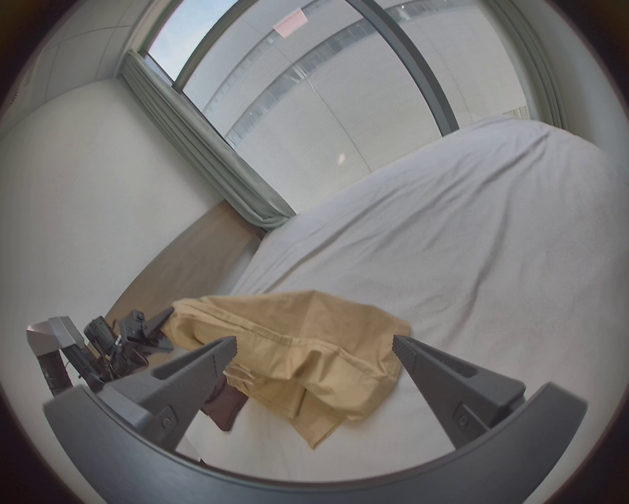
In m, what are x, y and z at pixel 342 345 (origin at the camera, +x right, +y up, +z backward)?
(0.049, -0.166, -0.277)

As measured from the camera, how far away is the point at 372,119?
898 millimetres

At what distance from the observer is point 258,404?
0.313m

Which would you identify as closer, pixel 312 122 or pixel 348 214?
pixel 348 214

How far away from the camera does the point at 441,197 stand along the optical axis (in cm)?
42.2

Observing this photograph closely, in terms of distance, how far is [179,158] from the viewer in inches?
42.14

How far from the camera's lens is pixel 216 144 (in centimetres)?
101.5

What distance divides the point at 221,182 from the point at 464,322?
149.2 centimetres

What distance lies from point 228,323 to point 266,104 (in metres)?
1.349

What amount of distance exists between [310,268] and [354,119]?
3.303 ft

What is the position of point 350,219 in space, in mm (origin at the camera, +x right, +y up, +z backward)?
(149, 137, -695)

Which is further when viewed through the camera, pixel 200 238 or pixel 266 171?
pixel 266 171

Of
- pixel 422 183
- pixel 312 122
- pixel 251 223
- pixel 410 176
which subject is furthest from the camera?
pixel 251 223

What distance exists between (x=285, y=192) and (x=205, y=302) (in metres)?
1.225

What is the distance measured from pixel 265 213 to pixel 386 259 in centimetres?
113.5

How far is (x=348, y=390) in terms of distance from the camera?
8.19 inches

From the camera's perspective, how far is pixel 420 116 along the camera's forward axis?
2.635 ft

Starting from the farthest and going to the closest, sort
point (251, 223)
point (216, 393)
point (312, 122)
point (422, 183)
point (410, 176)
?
point (251, 223) > point (312, 122) > point (410, 176) > point (422, 183) > point (216, 393)

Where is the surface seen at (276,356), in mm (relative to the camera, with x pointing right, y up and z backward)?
(-68, -190, -276)

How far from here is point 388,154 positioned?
1.015 metres

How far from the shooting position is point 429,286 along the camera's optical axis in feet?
0.929

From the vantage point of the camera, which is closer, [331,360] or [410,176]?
[331,360]

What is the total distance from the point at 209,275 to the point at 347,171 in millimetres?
1181
